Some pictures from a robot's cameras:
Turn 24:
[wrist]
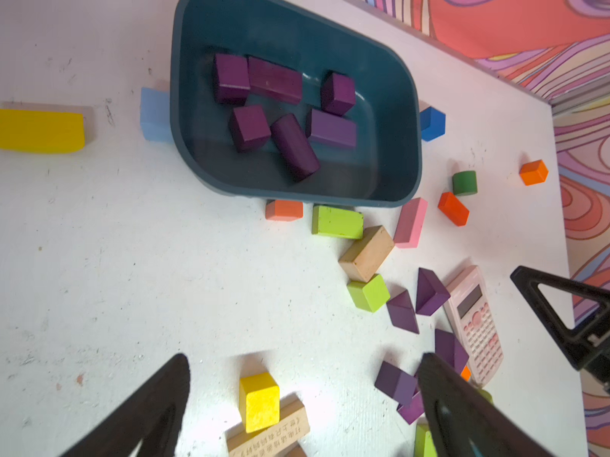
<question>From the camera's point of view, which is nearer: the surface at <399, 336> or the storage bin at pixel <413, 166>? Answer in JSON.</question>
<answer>{"estimate": "storage bin at pixel <413, 166>"}</answer>
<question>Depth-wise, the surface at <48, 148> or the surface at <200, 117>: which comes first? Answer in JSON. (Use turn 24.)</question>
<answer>{"estimate": "surface at <48, 148>"}</answer>
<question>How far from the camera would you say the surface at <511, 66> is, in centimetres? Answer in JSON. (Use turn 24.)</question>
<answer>{"estimate_cm": 50.2}</answer>
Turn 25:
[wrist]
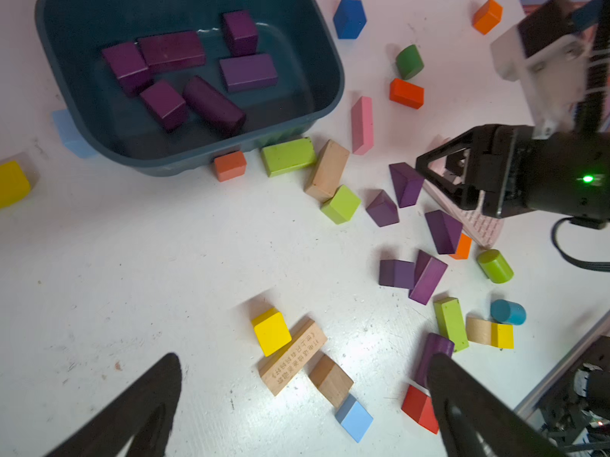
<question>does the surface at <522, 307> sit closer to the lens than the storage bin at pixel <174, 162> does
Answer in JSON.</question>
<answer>{"estimate": false}</answer>
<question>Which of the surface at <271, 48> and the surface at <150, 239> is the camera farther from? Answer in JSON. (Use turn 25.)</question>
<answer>{"estimate": "surface at <271, 48>"}</answer>
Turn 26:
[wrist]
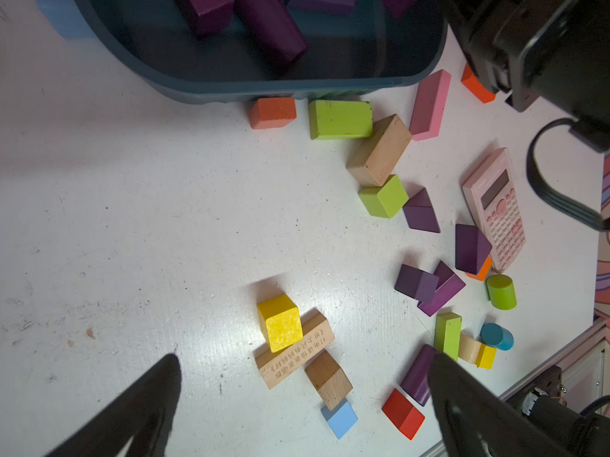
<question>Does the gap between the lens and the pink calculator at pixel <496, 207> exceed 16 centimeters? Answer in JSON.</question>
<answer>{"estimate": true}</answer>
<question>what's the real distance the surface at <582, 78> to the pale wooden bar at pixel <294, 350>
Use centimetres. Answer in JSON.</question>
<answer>{"estimate_cm": 24.4}</answer>
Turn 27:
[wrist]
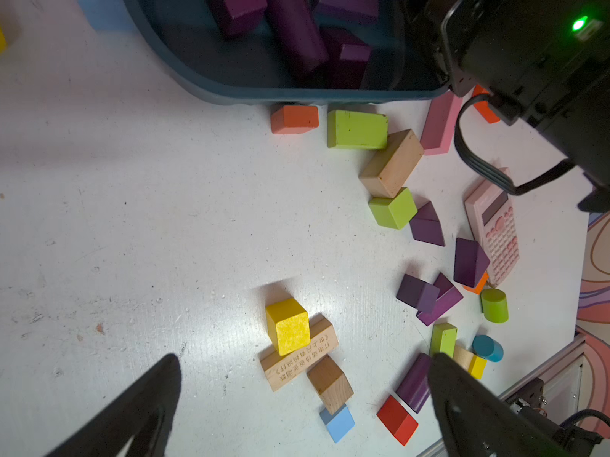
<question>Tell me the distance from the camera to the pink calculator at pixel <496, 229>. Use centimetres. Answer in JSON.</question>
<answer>{"estimate_cm": 35.0}</answer>
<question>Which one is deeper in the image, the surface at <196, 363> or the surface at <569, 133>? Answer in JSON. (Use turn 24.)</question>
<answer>{"estimate": "surface at <569, 133>"}</answer>
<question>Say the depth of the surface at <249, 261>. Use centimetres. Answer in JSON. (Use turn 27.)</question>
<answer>{"estimate_cm": 21.9}</answer>
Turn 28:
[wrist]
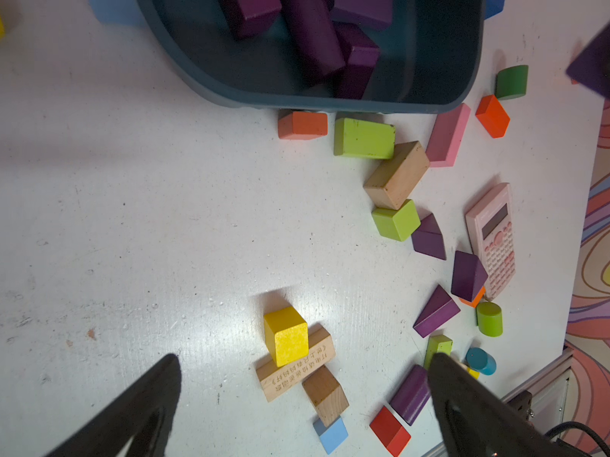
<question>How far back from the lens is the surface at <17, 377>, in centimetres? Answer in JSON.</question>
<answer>{"estimate_cm": 15.7}</answer>
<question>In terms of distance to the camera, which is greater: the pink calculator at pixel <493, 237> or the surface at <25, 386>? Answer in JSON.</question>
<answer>{"estimate": "pink calculator at pixel <493, 237>"}</answer>
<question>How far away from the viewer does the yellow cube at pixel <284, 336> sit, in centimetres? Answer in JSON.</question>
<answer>{"estimate_cm": 20.5}</answer>
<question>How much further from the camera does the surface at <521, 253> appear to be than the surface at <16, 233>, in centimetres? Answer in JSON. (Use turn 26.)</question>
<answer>{"estimate_cm": 23.8}</answer>
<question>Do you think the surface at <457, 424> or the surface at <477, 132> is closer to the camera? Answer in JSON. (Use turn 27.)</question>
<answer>{"estimate": "surface at <457, 424>"}</answer>
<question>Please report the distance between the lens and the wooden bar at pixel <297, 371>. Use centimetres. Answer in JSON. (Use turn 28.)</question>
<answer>{"estimate_cm": 23.5}</answer>
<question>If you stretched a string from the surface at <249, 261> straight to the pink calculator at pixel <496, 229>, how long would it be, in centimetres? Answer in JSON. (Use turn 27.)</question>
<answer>{"estimate_cm": 33.6}</answer>
